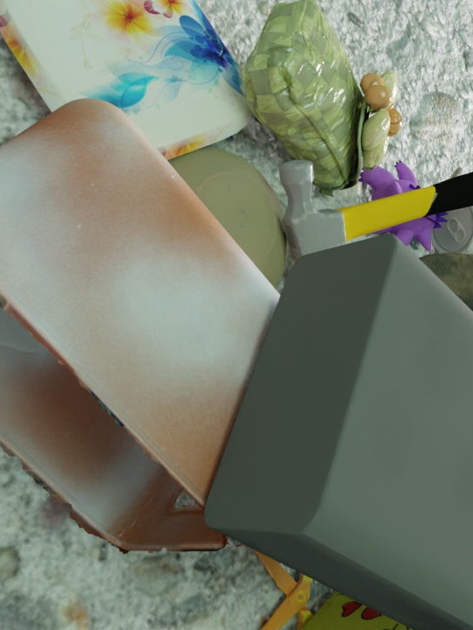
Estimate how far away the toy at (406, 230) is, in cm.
82.1
